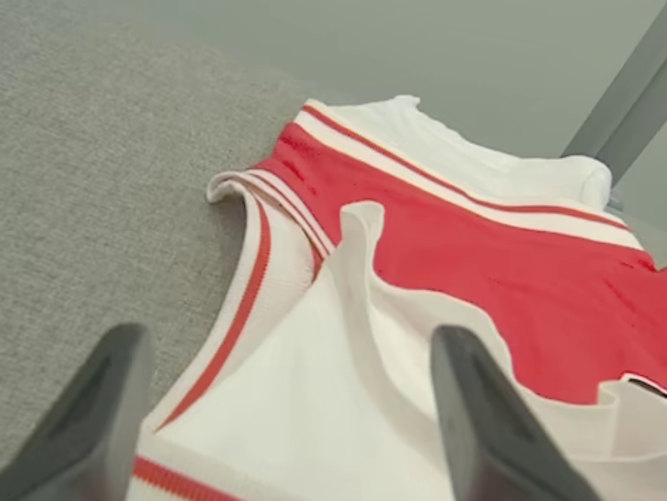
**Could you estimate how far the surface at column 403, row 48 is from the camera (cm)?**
66 centimetres

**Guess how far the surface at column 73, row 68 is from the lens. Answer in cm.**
27 centimetres

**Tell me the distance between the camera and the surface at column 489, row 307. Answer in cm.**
24 centimetres

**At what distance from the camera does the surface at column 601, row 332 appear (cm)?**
25 centimetres

